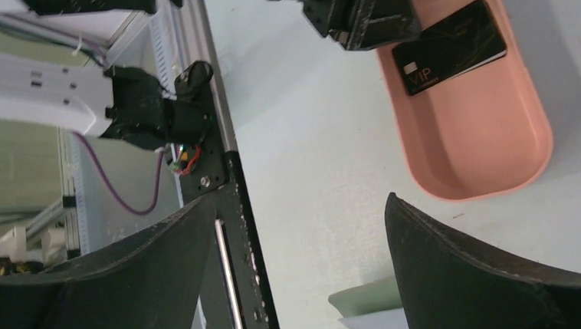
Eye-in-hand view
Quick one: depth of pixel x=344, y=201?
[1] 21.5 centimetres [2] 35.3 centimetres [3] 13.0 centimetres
[2]

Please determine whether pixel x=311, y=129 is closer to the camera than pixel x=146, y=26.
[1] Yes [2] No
[1]

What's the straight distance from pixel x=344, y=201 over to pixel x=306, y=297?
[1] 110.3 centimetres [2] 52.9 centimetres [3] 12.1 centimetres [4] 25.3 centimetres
[3]

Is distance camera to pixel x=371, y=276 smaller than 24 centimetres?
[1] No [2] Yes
[1]

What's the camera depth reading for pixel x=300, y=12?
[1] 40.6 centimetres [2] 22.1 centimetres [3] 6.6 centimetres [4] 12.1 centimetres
[1]

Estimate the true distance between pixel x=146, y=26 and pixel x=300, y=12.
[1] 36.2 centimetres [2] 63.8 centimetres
[1]

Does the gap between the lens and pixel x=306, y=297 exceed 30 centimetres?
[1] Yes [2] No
[1]

